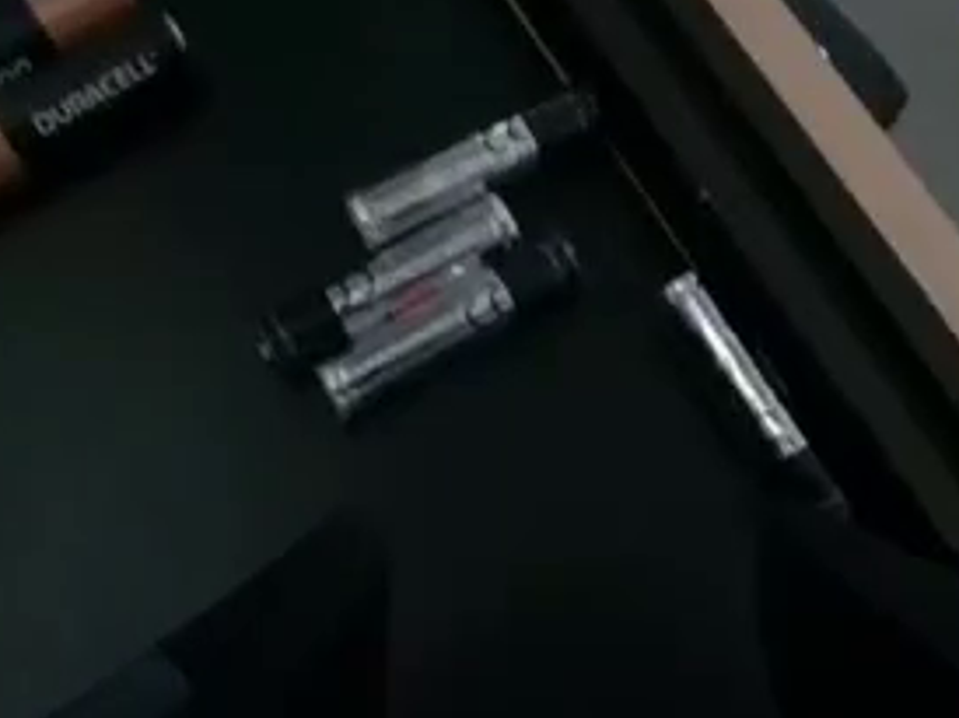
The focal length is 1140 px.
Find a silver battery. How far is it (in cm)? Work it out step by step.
Position in the image: (687, 299)
Opposite edges: (675, 279), (798, 454)
Size in pixels = sqrt((798 - 675)**2 + (454 - 279)**2) = 214 px
Physical size ~ 3.2 cm
Distance = focal length * physical size / size in pixels = 1140 * 3.2 / 214 = 17.0 cm
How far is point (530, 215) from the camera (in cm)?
18.8
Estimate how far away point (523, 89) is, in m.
0.196
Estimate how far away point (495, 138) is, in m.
0.182
